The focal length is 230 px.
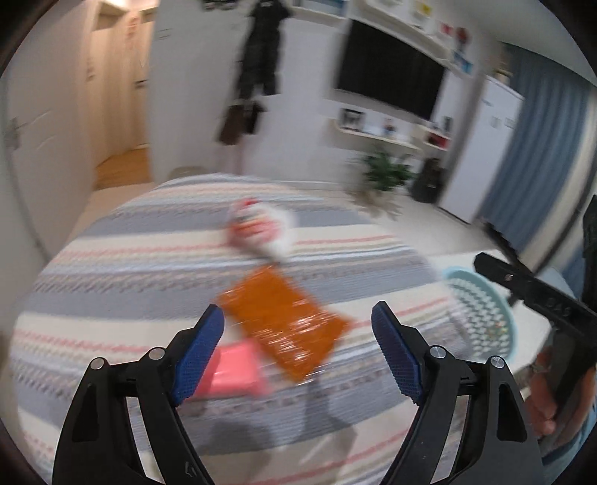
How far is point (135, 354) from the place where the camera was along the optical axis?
15.1cm

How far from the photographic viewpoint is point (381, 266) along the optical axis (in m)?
0.29

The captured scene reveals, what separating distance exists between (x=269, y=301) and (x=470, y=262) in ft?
3.78

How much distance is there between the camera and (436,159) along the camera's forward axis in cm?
203.9

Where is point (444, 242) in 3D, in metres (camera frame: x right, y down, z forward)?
(1.309, -0.044, 1.771)

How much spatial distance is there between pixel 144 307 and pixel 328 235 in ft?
0.81

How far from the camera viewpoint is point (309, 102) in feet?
4.82

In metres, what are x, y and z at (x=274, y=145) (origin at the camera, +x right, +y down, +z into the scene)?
(-0.190, -0.789, 1.647)

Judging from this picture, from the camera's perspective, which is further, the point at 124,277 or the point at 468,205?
the point at 468,205

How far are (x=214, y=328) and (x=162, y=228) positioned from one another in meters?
0.23

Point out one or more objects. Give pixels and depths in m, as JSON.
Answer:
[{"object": "slick orange wrapper", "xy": [283, 321], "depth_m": 0.186}, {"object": "striped bedspread", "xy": [112, 261], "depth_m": 0.208}]

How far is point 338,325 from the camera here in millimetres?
191

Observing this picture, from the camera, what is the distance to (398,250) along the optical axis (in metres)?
0.32

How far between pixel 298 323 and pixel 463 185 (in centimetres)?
262.4

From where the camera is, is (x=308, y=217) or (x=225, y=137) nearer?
(x=308, y=217)

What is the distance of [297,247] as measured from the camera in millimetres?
289

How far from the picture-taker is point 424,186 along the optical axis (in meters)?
2.18

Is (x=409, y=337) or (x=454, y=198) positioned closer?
(x=409, y=337)
